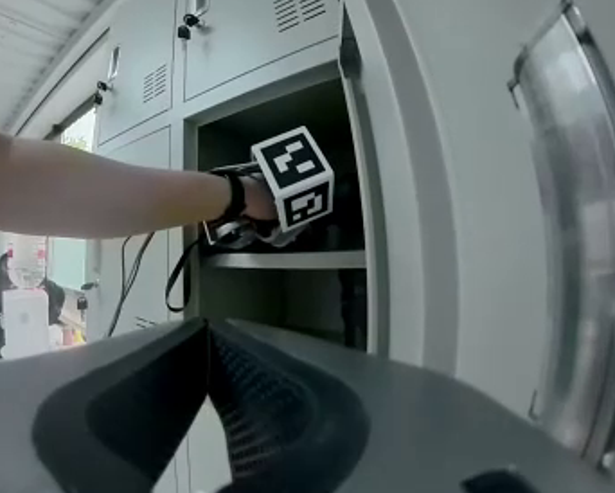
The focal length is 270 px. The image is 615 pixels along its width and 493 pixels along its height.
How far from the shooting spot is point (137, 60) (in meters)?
0.385

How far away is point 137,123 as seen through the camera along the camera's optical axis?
381 mm

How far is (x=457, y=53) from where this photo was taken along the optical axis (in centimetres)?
9.0

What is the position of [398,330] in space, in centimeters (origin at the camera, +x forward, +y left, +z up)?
(23.1, -7.4, -6.7)

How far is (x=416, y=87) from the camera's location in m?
0.124

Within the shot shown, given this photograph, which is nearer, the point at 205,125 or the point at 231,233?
the point at 231,233

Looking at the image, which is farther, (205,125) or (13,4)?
(13,4)

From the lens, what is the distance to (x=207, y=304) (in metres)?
0.388

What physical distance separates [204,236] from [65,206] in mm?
221

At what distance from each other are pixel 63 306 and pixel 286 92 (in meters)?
2.591

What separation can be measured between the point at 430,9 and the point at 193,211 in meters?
0.242

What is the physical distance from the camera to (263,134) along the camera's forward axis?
43.5 cm

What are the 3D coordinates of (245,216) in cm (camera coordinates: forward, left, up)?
(32.1, 7.3, 3.4)

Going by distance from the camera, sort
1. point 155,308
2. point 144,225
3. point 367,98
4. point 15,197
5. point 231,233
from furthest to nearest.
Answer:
point 155,308, point 231,233, point 367,98, point 144,225, point 15,197

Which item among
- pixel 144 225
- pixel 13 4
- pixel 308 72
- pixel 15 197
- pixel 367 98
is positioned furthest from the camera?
pixel 13 4

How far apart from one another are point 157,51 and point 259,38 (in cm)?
24.2

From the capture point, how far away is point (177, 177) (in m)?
0.229

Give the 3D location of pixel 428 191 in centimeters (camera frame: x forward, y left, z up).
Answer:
(12.7, -5.7, 2.3)

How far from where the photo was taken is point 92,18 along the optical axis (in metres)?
0.993

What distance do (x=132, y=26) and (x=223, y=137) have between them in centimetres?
39.9

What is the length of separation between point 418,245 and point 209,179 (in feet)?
0.682

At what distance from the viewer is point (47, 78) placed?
126.7cm

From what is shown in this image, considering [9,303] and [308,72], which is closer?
[308,72]
